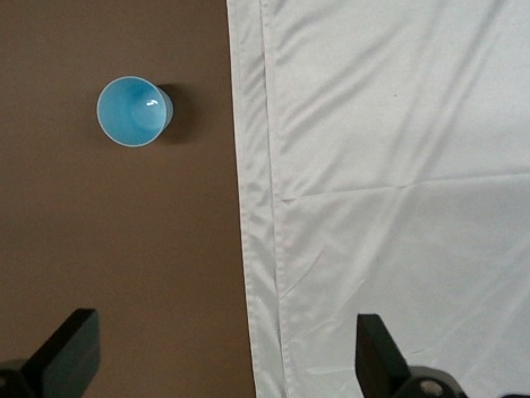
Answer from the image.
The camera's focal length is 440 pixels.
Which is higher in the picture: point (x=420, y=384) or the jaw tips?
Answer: the jaw tips
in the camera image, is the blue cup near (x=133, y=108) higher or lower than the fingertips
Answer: higher
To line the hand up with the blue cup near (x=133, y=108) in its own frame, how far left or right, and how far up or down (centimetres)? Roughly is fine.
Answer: left: 15 cm; up: 10 cm
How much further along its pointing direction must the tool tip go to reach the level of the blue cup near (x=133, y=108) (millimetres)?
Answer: 399 mm
